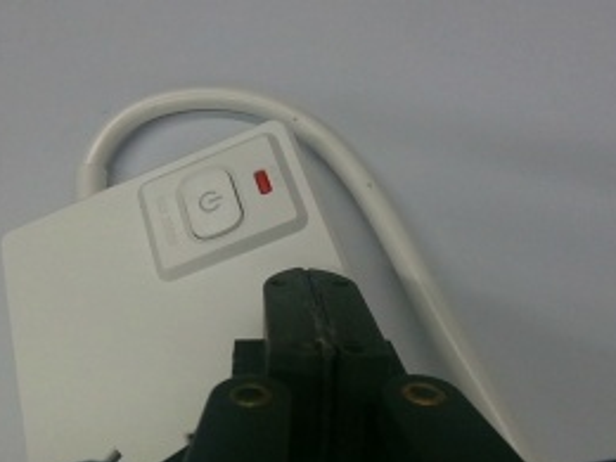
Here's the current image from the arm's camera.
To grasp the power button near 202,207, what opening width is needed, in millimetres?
13
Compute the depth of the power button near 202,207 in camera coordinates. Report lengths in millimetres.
125
